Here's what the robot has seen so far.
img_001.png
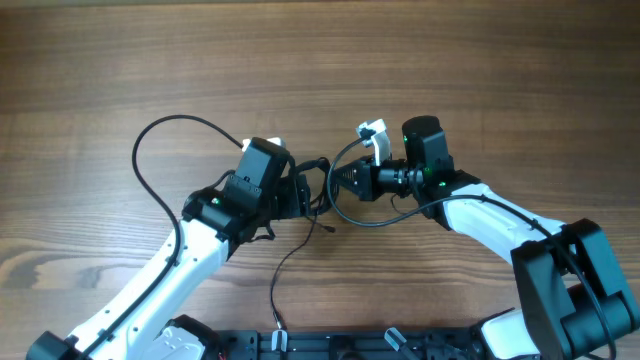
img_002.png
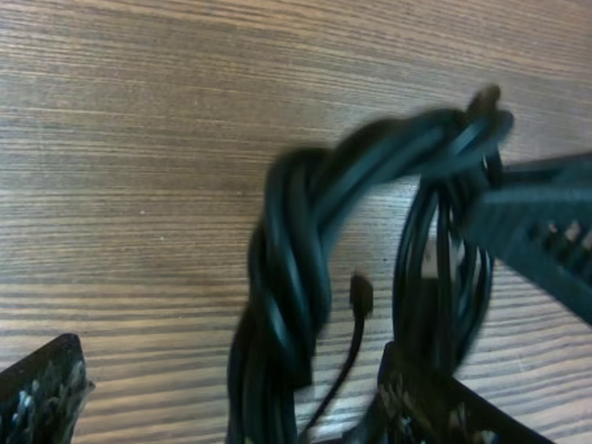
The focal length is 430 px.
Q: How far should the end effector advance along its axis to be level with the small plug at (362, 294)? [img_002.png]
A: 12.0 centimeters.
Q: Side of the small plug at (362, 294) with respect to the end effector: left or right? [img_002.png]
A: Right.
